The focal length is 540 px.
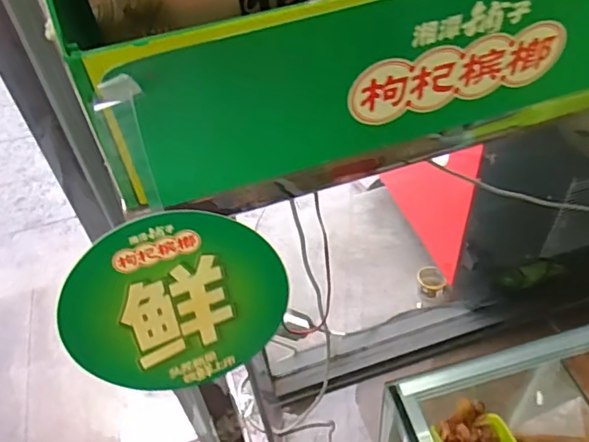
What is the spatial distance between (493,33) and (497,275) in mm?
1274

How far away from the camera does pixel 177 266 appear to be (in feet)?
0.753

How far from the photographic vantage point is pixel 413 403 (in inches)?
18.54

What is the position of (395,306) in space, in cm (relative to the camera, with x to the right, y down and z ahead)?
(27.9, 23.7, 150.6)

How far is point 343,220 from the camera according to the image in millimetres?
1908

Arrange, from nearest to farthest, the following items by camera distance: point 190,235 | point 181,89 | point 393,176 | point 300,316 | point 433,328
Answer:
point 190,235
point 181,89
point 300,316
point 433,328
point 393,176

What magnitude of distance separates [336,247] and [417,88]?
1462 mm

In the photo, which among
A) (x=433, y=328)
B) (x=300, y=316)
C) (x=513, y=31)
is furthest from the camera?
(x=433, y=328)

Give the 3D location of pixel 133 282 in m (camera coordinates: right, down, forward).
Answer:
(-0.067, 0.026, 0.226)

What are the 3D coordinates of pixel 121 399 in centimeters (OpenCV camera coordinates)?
(-43.9, 45.3, 138.3)

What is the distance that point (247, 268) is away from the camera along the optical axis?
23.9 centimetres

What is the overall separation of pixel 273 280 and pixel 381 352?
121.9 cm

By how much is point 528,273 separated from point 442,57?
1.331m

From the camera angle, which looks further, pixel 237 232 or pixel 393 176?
pixel 393 176

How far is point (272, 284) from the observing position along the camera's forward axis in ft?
0.809

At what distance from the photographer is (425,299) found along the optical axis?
1483mm

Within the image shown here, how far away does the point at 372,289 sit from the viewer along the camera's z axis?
1621 mm

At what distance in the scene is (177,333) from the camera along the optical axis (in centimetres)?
24.8

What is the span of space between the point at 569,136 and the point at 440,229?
62.4cm

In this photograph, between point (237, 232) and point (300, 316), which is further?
point (300, 316)

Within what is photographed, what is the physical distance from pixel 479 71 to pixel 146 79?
0.681 feet

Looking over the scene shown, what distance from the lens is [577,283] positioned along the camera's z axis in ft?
5.479

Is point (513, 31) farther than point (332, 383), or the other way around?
point (332, 383)
